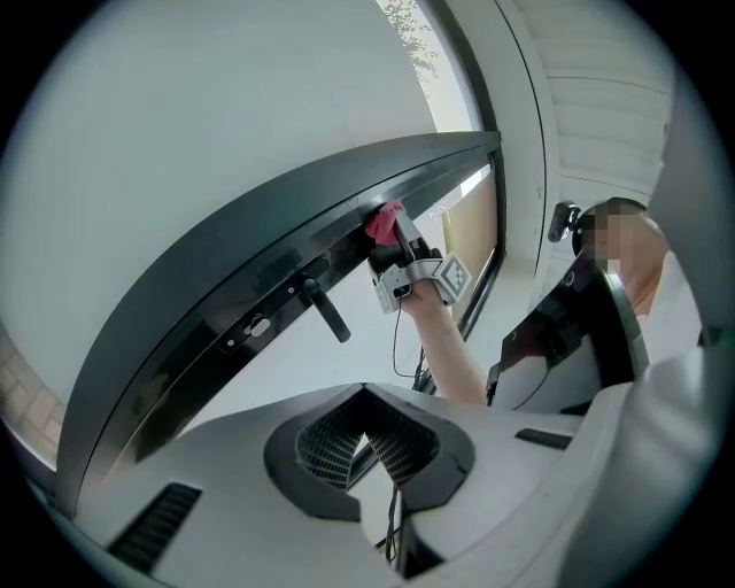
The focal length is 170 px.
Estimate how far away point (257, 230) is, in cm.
16.9
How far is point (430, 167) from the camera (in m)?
0.342
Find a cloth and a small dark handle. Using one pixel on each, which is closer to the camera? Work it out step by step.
Cloth: at (379, 227), depth ≈ 28.2 cm
Small dark handle: at (312, 291), depth ≈ 23.6 cm
Compare the depths: 23.6 < 28.2
Closer to the camera: small dark handle
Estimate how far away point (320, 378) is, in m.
0.353
